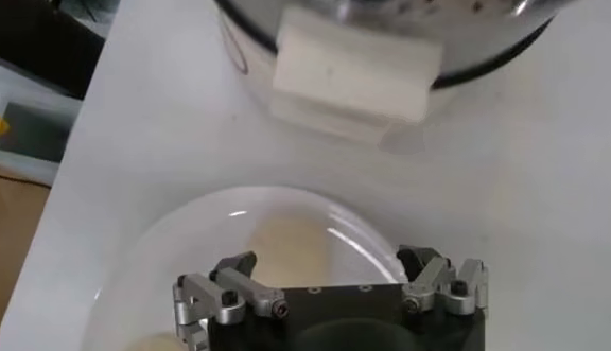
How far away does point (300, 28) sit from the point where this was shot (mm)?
Roughly 184 millimeters.

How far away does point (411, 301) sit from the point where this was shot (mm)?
Roughly 149 millimeters.

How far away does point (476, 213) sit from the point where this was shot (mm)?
Roughly 375 millimeters.

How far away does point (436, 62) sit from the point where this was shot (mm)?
Roughly 182 millimeters.

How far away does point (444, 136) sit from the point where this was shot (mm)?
Roughly 389 millimeters.

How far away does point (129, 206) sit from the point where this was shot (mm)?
Roughly 343 millimeters.

